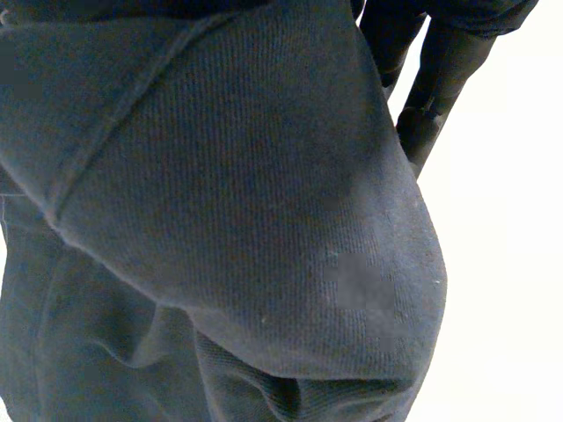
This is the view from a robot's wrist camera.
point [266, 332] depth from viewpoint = 6.9 cm
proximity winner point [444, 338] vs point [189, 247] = point [189, 247]
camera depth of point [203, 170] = 6.4 cm
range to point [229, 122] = 6.5 cm
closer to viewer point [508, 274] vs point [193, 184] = point [193, 184]
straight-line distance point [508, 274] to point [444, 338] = 13.2 cm
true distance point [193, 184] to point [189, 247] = 1.2 cm
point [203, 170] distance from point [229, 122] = 1.0 cm
